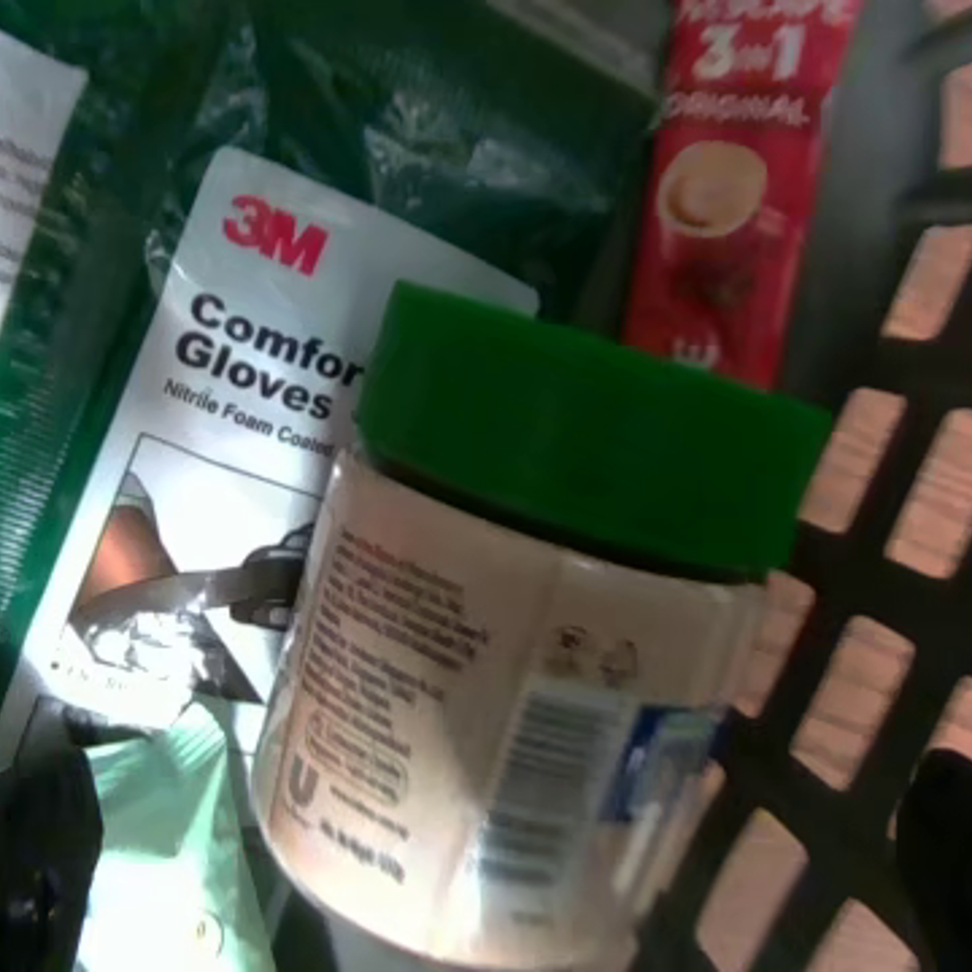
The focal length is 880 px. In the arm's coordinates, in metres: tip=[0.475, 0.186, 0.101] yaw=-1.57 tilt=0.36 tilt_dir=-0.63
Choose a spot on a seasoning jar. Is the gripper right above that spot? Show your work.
Seasoning jar: pixel (560, 514)
Going straight down, the gripper lands at: (466, 754)
Gap right in the picture ≈ 0.011 m
Gap up in the picture ≈ 0.029 m
Picture right, in the arm's axes = (cos(yaw), sin(yaw)) = (cos(-1.57), sin(-1.57)) = (0.001, -1.000)
Picture up, in the arm's axes = (-sin(yaw), cos(yaw)) = (1.000, 0.001)
Move = gap right × picture right + gap up × picture up = 0.011 × (0.001, -1.000) + 0.029 × (1.000, 0.001) = (0.029, -0.011) m
Goal = tip + move = (0.475, 0.186) + (0.029, -0.011) = (0.504, 0.175) m
Length of the move = √(0.029² + (-0.011)²) = 0.031 m
Lined up (within 0.02 m)? 0.031 ≥ 0.02, so no
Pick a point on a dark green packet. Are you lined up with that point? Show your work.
Dark green packet: pixel (406, 98)
Going straight down, the gripper lands at: (466, 754)
Gap right in the picture ≈ 0.000 m
Gap up in the picture ≈ 0.088 m
Picture right, in the arm's axes = (cos(yaw), sin(yaw)) = (cos(-1.57), sin(-1.57)) = (0.001, -1.000)
Picture up, in the arm's axes = (-sin(yaw), cos(yaw)) = (1.000, 0.001)
Move = gap right × picture right + gap up × picture up = 0.000 × (0.001, -1.000) + 0.088 × (1.000, 0.001) = (0.088, 0.000) m
Goal = tip + move = (0.475, 0.186) + (0.088, 0.000) = (0.563, 0.186) m
Length of the move = √(0.088² + 0.000²) = 0.088 m
Lined up (within 0.02 m)? 0.088 ≥ 0.02, so no
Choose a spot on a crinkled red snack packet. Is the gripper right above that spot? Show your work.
Crinkled red snack packet: pixel (760, 49)
Going straight down, the gripper lands at: (466, 754)
Gap right in the picture ≈ 0.060 m
Gap up in the picture ≈ 0.099 m
Picture right, in the arm's axes = (cos(yaw), sin(yaw)) = (cos(-1.57), sin(-1.57)) = (0.001, -1.000)
Picture up, in the arm's axes = (-sin(yaw), cos(yaw)) = (1.000, 0.001)
Move = gap right × picture right + gap up × picture up = 0.060 × (0.001, -1.000) + 0.099 × (1.000, 0.001) = (0.099, -0.060) m
Goal = tip + move = (0.475, 0.186) + (0.099, -0.060) = (0.574, 0.126) m
Length of the move = √(0.099² + (-0.060)²) = 0.116 m
Lined up (within 0.02 m)? 0.116 ≥ 0.02, so no
